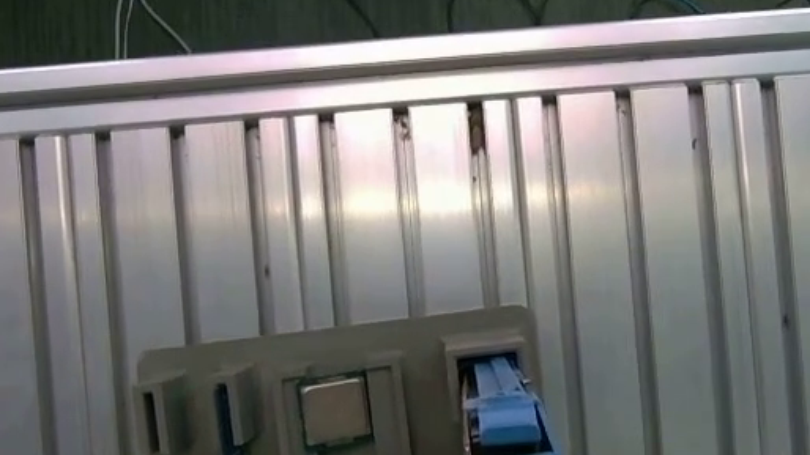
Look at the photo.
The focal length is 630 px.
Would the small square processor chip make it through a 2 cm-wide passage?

nope

